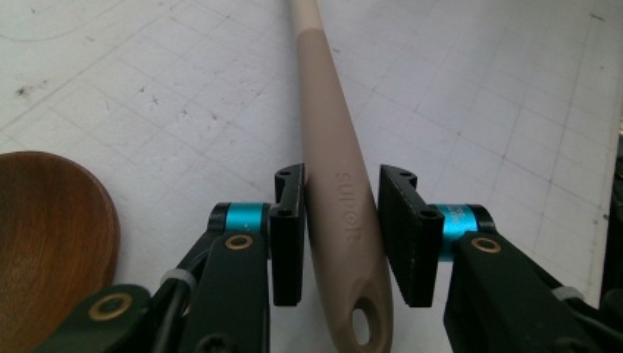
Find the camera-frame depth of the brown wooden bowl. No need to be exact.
The range from the camera to the brown wooden bowl is 11 centimeters.
